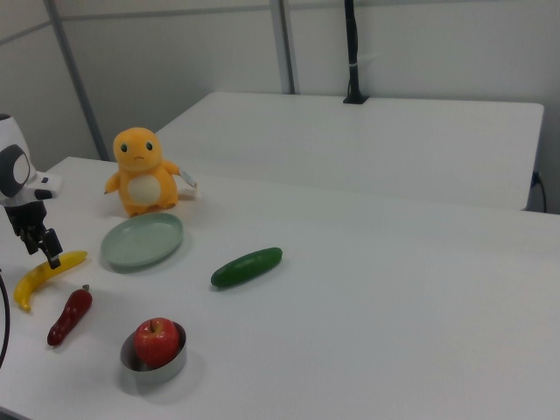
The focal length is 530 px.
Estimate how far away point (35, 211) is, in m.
1.111
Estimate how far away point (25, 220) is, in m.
1.105
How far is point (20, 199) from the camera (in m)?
1.073
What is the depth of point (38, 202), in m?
1.113
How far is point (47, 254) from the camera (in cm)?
114.4
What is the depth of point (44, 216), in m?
1.135
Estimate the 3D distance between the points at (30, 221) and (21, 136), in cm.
18.3
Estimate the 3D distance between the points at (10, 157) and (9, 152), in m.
0.016
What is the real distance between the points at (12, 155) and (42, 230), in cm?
20.7
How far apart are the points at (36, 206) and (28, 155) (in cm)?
11.0
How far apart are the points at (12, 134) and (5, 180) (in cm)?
11.1
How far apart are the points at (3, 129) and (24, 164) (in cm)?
7.4
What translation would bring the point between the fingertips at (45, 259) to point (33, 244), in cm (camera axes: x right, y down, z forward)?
-3.3, -3.3, 1.5
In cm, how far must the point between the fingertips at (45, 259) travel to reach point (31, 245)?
4.9
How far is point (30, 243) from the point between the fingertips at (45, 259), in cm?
5.2
